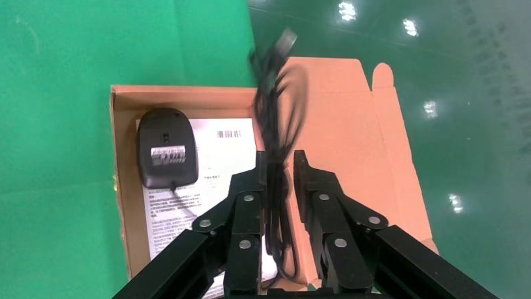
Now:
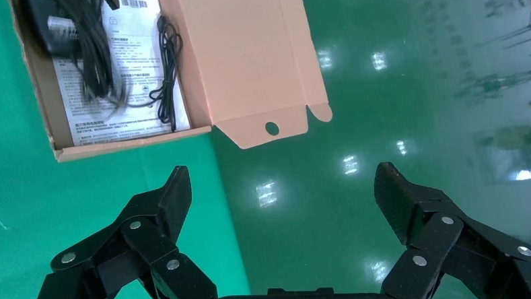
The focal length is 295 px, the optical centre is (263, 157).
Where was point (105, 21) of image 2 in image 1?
[200, 158]
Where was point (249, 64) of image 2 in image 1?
hidden
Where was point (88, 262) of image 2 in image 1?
on the gripper
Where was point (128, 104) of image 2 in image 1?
hidden
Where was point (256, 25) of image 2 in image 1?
[357, 157]
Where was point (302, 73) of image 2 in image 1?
[405, 207]
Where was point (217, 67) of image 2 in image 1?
hidden
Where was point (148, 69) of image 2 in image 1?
hidden
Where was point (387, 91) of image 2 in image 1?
[478, 191]
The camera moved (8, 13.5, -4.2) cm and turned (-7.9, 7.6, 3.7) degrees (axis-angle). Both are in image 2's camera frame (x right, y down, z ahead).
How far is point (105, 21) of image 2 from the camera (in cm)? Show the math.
In image 1: (200, 158)
Lens distortion: small
Corrected for the turn = (200, 158) rotated by (7.9, -7.6, -3.7) degrees = (156, 122)
Parallax in y = 122 - 21 = 101 px
Pixels from centre = 122 - 157 = -35 px
Depth = (focal length * move down - pixels from centre * move ahead) / parallax = (295 * 13.5 - (-35) * (-4.2)) / 101 = (3982.5 - 147) / 101 = 3835.5 / 101 = 38.0 cm
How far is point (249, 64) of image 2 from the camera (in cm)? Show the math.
In image 1: hidden, so can't triangulate
Depth ≈ 41.9 cm
